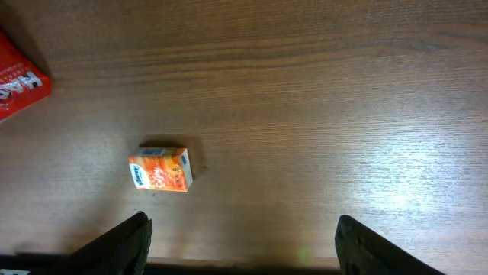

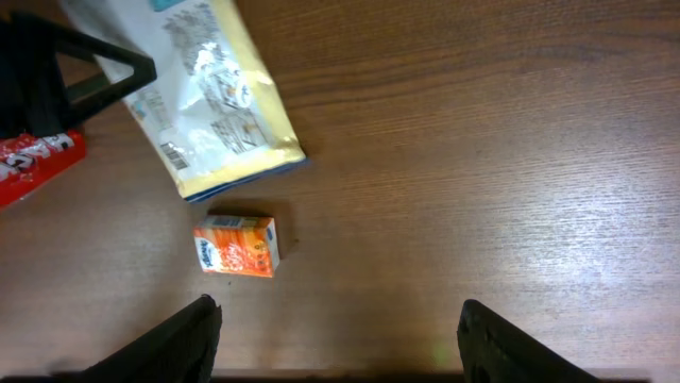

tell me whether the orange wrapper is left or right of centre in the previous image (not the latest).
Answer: left
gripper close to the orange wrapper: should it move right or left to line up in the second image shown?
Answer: left
